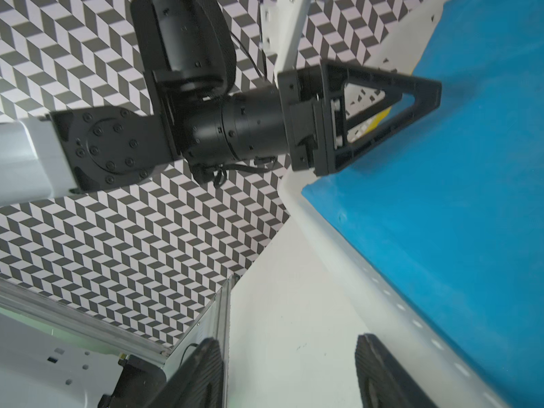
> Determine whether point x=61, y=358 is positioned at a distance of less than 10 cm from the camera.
Nope
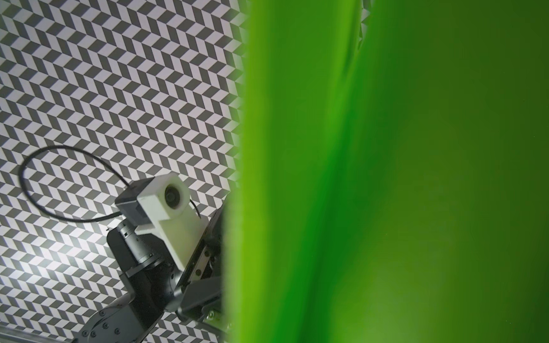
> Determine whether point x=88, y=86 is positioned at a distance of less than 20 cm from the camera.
Nope
